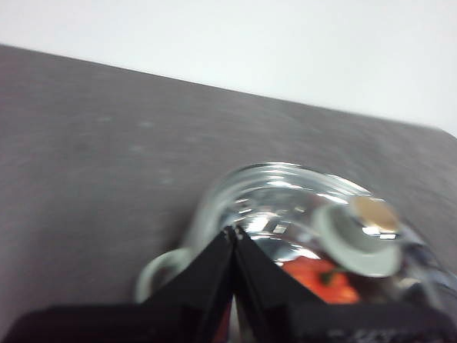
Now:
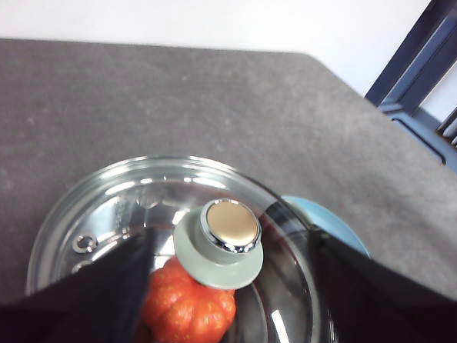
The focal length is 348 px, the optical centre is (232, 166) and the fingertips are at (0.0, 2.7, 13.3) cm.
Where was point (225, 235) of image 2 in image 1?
[370, 220]
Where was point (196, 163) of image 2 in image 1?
[334, 182]
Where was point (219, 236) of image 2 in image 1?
[365, 220]
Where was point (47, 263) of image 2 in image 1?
[212, 218]
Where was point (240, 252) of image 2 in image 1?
[380, 239]
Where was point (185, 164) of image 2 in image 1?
[324, 182]
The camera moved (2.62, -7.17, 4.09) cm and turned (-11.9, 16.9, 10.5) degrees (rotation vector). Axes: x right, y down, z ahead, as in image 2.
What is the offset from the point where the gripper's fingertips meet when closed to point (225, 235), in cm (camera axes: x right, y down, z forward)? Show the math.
Match in image 1: (370, 220)
Lens distortion: small
With the camera's turn undone = (370, 220) rotated by (11.9, -16.9, -10.5) degrees = (261, 131)
Disparity in y = 131 - 235 = -104 px
Pixels from centre = 131 - 166 = -35 px
Depth = (focal length * move down - pixels from centre * move ahead) / disparity = (348 * (-7.17) - (-35) * 4.09) / (-104) = (-2495.16 - (-143.15)) / (-104) = -2352.01 / (-104) = 22.6 cm
Right of the camera = (x - centre x) * depth / focal length = (225 - 232) * 22.6 / 348 = -0.5 cm
Down from the camera = (y - centre y) * depth / focal length = (235 - 166) * 22.6 / 348 = 4.5 cm
Offset = (right, down, depth) - fingertips = (-0.5, 4.5, 22.6) - (0.0, 2.7, 13.3) = (-0.5, 1.8, 9.3) cm
Between the fingers? no
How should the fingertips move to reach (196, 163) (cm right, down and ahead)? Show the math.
Match in image 1: (334, 182)
Lens distortion: small
With the camera's turn undone = (334, 182) rotated by (11.9, -16.9, -10.5) degrees = (224, 101)
Disparity in y = 101 - 163 = -62 px
Pixels from centre = 101 - 166 = -65 px
Depth = (focal length * move down - pixels from centre * move ahead) / disparity = (348 * (-7.17) - (-65) * 4.09) / (-62) = (-2495.16 - (-265.85)) / (-62) = -2229.31 / (-62) = 36.0 cm
Right of the camera = (x - centre x) * depth / focal length = (196 - 232) * 36.0 / 348 = -3.7 cm
Down from the camera = (y - centre y) * depth / focal length = (163 - 166) * 36.0 / 348 = -0.3 cm
Offset = (right, down, depth) - fingertips = (-3.7, -0.3, 36.0) - (0.0, 2.7, 13.3) = (-3.7, -3.0, 22.7) cm
Between the fingers? no
